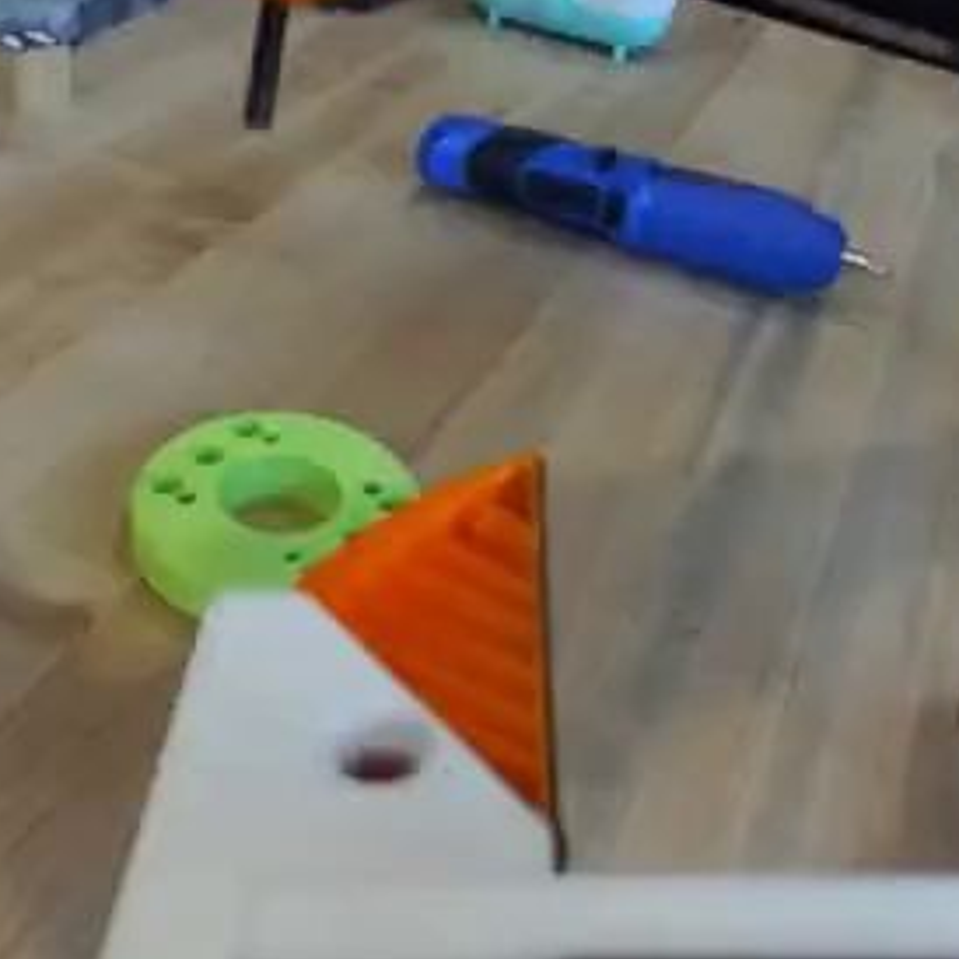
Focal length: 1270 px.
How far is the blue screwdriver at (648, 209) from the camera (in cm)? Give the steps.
Real span ≈ 4.1 cm
Opposite edges: (635, 254), (662, 167)
Span in the image = √((662 - 635)² + (254 - 167)²) = 91 px
Distance from the camera = focal length · real span / span in the image = 1270 · 4.1 / 91 = 57.2 cm
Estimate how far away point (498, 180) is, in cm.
59.7
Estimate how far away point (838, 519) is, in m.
0.468
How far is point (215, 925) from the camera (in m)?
0.110
